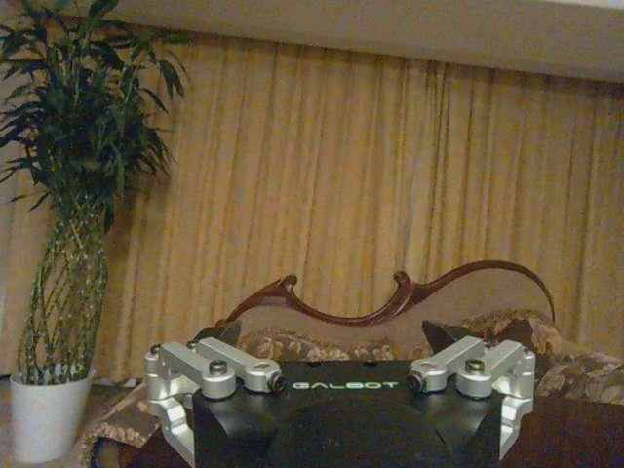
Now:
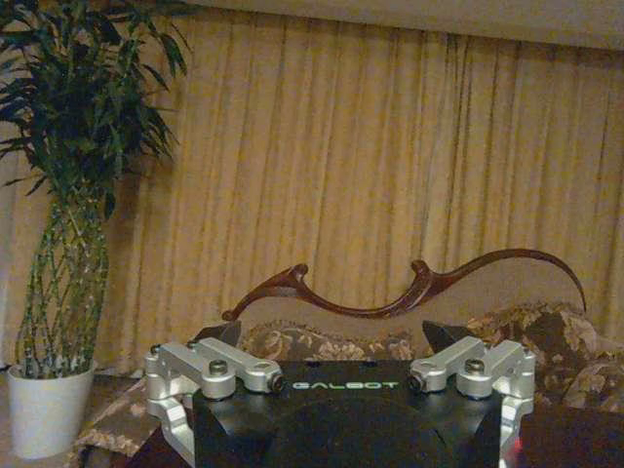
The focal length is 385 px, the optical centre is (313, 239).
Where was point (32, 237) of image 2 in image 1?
[34, 250]
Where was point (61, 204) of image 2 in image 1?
[65, 219]
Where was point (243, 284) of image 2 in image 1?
[235, 294]
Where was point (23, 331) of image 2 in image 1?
[25, 340]
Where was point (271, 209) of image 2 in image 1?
[262, 223]
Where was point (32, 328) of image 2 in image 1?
[34, 336]
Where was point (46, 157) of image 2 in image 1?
[51, 175]
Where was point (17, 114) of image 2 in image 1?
[21, 133]
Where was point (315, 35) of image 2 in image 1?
[304, 61]
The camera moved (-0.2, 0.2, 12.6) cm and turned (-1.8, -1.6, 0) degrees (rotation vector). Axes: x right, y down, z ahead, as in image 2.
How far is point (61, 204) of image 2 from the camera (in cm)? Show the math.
Match in image 1: (65, 219)
Lens distortion: small
Without the rotation = (65, 219) rotated by (1.8, 1.6, 0) degrees = (79, 207)
Disparity in x = 79 − 61 = 18 px
Pixels from centre = 79 − 313 = -234 px
Depth = (focal length × move right − pixels from centre × move ahead) ÷ disparity = (385 × (-0.2) − (-234) × 12.6) ÷ 18 = (-77 − (-2948.4)) ÷ 18 = 2871.4 ÷ 18 = 159.5 cm
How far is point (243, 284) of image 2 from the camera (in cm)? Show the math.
Match in image 1: (235, 294)
Lens distortion: small
Without the rotation = (235, 294) rotated by (1.8, 1.6, 0) degrees = (246, 281)
Disparity in x = 246 − 243 = 3 px, too small to triangulate
Depth ≈ 234.5 cm
